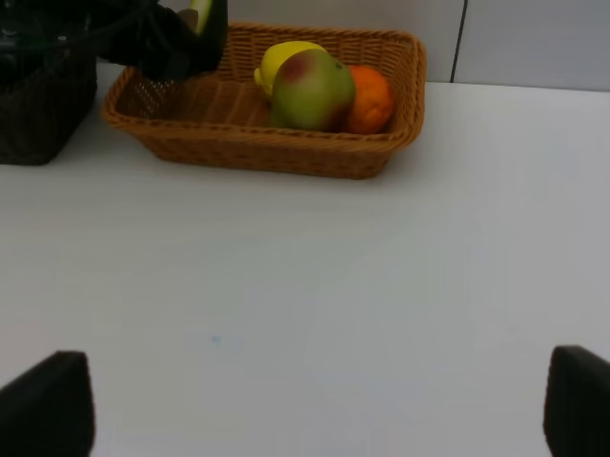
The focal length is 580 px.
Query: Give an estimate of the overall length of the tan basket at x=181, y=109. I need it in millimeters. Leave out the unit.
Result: 301
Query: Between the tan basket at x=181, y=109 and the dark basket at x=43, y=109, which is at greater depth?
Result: tan basket
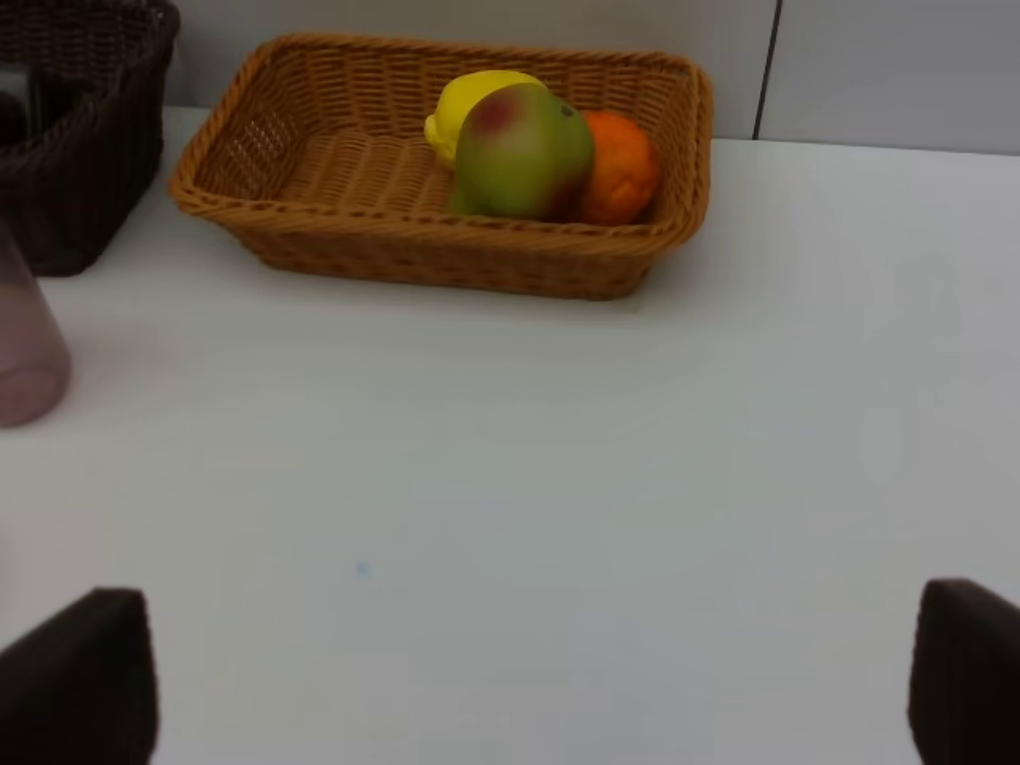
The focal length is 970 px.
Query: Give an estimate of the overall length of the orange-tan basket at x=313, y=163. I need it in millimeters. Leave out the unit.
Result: 290
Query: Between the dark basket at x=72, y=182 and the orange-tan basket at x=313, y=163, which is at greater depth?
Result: orange-tan basket
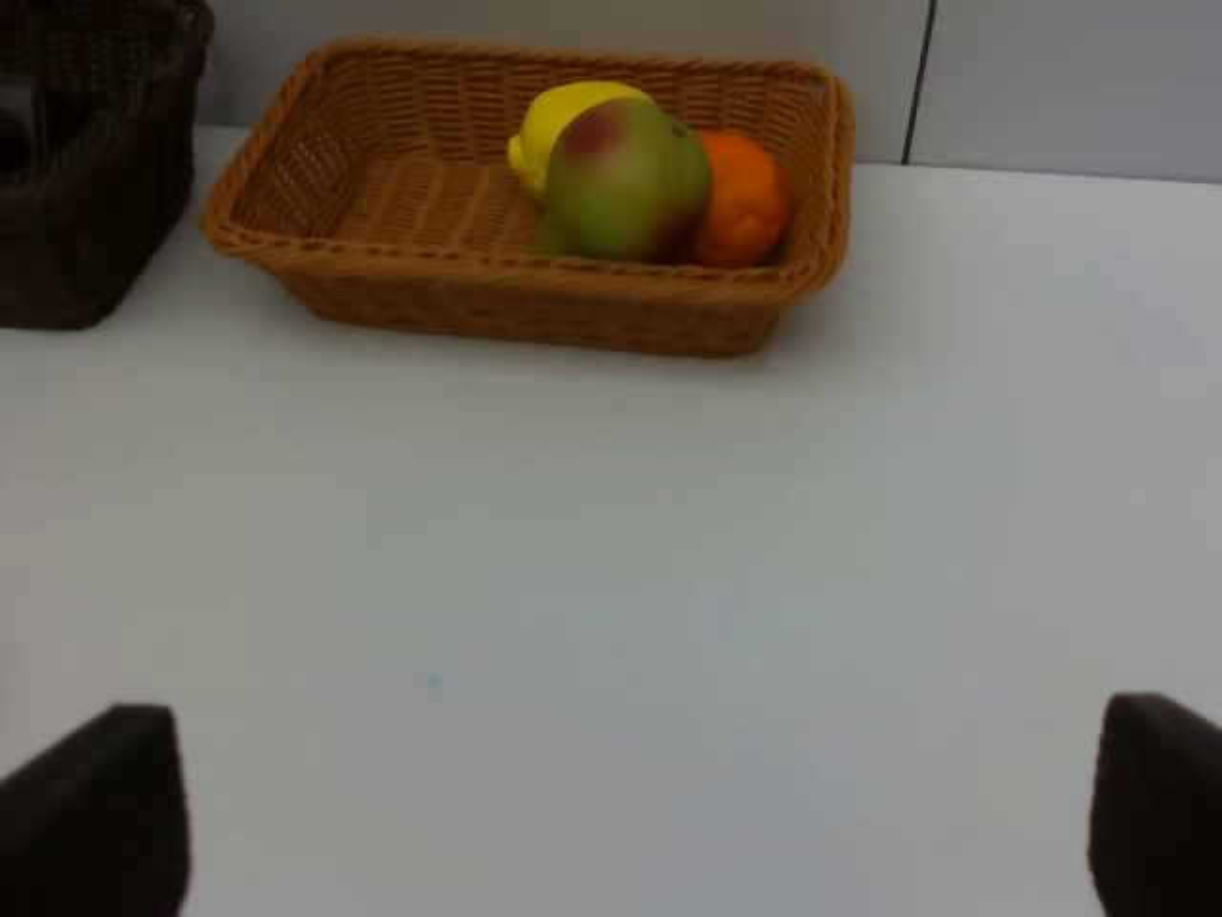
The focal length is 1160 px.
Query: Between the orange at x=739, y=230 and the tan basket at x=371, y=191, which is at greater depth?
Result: tan basket
